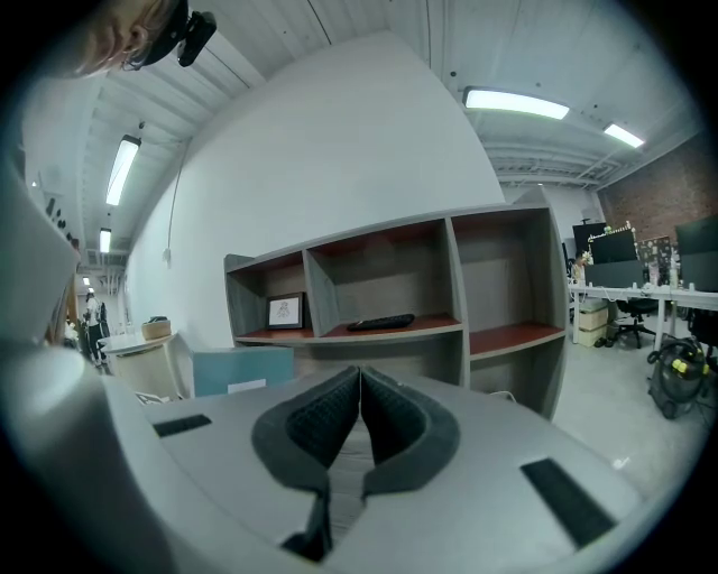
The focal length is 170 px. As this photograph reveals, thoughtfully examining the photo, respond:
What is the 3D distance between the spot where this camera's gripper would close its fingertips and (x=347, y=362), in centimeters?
40.9

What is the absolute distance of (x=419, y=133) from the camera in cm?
42.2

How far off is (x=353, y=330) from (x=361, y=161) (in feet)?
1.667

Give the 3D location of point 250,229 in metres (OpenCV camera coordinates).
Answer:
(-0.436, -0.226, 0.596)

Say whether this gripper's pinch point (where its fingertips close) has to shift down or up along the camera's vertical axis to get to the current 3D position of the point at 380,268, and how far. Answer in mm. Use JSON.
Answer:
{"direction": "up", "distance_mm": 98}

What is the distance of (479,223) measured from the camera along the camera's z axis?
32.6 cm

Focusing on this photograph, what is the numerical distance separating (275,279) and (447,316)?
0.532 m

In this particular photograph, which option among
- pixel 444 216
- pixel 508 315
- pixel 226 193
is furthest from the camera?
pixel 226 193

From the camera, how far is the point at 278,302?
1.724 ft

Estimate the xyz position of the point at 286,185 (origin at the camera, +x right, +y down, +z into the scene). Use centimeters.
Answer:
(-26.9, -37.2, 54.8)

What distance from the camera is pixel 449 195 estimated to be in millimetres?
408

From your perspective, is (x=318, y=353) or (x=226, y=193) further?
(x=226, y=193)

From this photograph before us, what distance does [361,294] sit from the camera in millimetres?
462

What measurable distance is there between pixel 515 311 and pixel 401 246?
14.01 inches

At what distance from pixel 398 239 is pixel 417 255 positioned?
7.1 cm

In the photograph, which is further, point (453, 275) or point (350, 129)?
point (350, 129)

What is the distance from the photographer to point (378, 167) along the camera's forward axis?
459mm

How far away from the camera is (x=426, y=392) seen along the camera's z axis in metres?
0.067

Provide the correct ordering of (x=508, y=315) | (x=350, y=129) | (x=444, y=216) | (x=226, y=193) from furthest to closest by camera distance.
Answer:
(x=226, y=193) > (x=350, y=129) > (x=508, y=315) > (x=444, y=216)

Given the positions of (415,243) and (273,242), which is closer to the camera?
(415,243)

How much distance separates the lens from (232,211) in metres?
0.632

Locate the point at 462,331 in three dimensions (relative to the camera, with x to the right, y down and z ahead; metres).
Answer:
(0.193, 0.086, 0.280)

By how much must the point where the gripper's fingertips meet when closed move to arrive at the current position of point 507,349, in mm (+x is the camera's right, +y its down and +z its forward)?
(293, 70, 145)

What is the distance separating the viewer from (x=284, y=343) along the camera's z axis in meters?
0.386

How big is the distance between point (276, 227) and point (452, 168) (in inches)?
23.94

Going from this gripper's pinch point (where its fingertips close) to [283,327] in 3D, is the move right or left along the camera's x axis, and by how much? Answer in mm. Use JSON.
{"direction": "left", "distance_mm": 229}

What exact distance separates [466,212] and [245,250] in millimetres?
742
